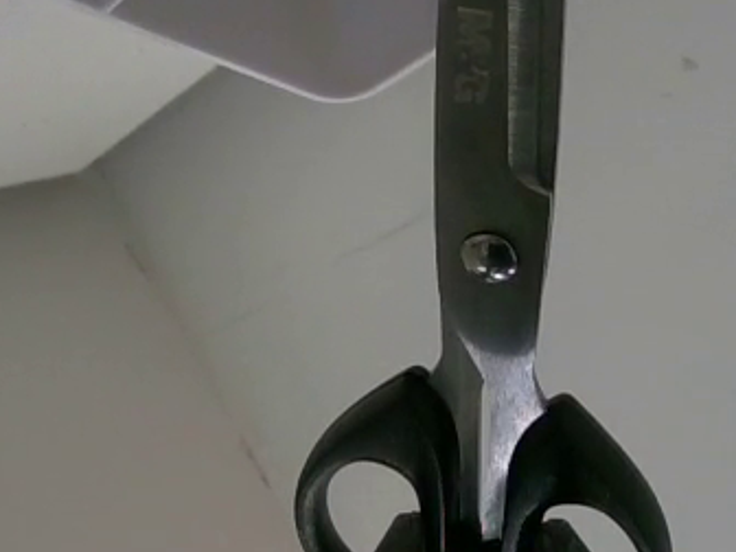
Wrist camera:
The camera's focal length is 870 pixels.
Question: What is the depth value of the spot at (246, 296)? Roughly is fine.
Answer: About 76 cm

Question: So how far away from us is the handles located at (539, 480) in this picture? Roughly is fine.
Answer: About 12 cm

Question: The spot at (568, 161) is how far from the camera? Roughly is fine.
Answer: About 55 cm

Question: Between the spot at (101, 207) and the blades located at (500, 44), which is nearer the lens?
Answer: The blades located at (500, 44)

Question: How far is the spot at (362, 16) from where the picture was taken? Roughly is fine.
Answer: About 17 cm

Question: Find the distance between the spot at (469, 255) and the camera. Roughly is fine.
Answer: About 11 cm

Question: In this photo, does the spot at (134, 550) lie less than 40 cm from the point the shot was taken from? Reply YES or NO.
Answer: NO

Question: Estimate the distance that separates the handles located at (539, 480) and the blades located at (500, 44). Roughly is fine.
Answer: About 6 cm

